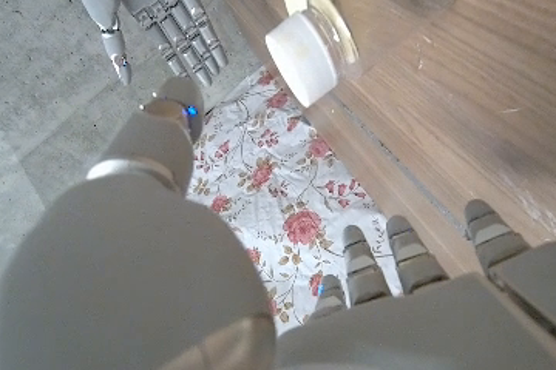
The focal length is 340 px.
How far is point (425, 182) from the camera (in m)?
0.35
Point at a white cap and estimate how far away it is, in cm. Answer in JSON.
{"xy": [294, 40], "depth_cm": 15.4}
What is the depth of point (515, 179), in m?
0.21
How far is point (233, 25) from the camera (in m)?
0.96
